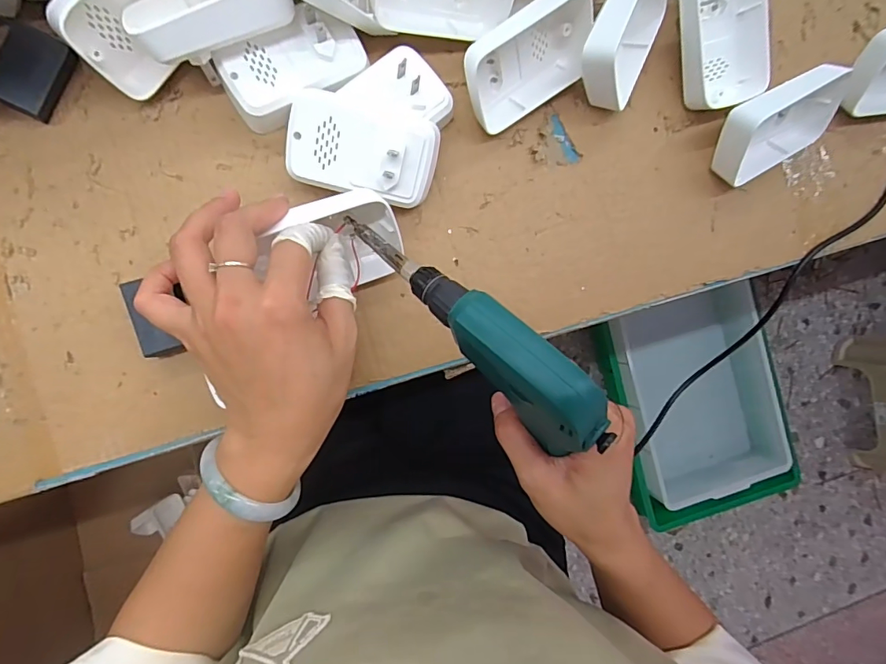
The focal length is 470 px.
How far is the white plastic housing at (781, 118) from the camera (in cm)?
34.2
